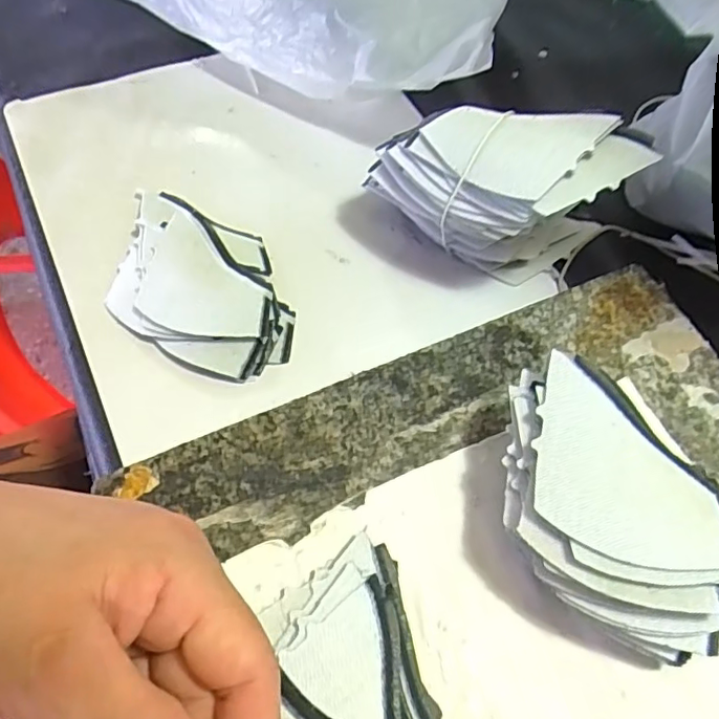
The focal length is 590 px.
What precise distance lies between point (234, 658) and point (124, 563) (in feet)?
0.14

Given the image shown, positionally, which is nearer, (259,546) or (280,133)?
(259,546)

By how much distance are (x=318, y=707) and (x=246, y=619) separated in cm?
6.3

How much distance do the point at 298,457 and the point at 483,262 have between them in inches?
6.33

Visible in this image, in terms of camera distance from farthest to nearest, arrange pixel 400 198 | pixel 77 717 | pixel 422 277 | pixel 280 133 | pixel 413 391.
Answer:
pixel 280 133 > pixel 422 277 > pixel 400 198 > pixel 413 391 > pixel 77 717

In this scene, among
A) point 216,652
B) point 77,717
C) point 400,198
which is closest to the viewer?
point 77,717

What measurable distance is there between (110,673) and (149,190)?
30.1 cm

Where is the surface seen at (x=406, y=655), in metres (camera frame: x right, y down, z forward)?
(0.018, 0.112, 0.226)

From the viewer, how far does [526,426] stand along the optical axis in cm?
23.8

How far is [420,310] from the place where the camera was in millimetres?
346

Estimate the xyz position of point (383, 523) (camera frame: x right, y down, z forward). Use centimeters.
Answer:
(1.0, 7.1, 25.6)

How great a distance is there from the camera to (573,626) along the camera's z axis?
238 mm

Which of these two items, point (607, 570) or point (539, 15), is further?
point (539, 15)

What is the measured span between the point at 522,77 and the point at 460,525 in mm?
338

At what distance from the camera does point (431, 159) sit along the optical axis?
303 mm

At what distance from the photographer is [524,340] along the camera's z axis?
0.985 feet

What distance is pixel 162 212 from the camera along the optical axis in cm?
35.3

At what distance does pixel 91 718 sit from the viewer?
0.14 meters

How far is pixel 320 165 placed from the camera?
0.40 meters

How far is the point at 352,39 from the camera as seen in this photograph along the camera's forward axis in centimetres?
36.4

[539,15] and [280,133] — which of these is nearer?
[280,133]

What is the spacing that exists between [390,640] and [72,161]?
1.154ft

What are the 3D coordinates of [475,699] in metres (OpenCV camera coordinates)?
(0.044, 0.130, 0.227)
